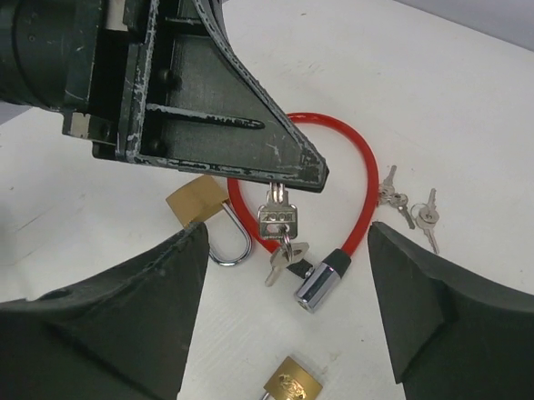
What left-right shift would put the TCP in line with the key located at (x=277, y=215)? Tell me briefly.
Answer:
0.5 centimetres left to line up with the key located at (x=277, y=215).
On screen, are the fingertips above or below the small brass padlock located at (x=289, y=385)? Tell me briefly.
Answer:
In the image, the fingertips are above the small brass padlock located at (x=289, y=385).
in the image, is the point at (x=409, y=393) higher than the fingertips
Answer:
No.
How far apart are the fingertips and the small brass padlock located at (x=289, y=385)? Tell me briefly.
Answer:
Distance is 18.6 centimetres.
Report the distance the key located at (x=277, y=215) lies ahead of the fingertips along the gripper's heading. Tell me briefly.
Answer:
That'd be 1.1 centimetres.
